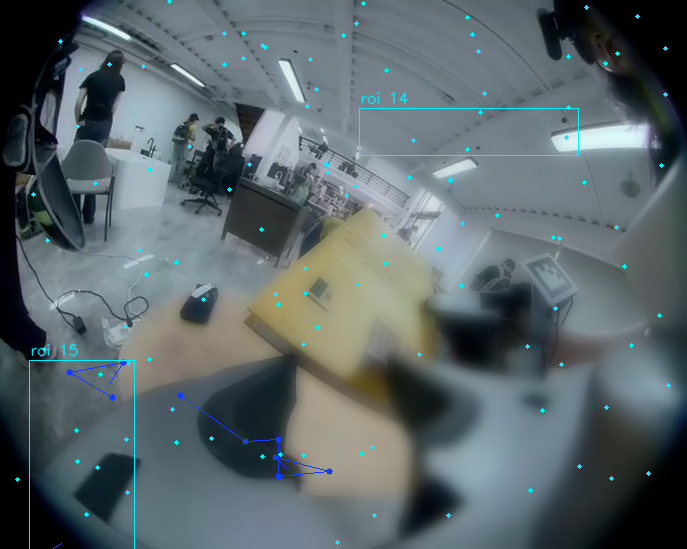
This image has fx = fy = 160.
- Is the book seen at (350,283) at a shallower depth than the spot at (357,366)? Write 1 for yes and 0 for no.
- 0
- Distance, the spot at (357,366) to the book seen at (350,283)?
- approx 57 millimeters
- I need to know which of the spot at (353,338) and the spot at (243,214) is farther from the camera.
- I think the spot at (243,214).
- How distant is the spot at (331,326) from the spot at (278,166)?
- Somewhere around 4957 millimeters.
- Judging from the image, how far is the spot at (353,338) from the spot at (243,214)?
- 1950 millimeters
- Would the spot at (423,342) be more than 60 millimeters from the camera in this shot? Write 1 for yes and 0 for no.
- 1
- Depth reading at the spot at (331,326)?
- Its depth is about 101 millimeters.
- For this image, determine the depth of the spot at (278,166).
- It's 3635 millimeters away.
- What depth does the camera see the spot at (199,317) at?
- 362 millimeters, roughly.
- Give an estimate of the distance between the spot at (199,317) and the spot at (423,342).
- approx 536 millimeters
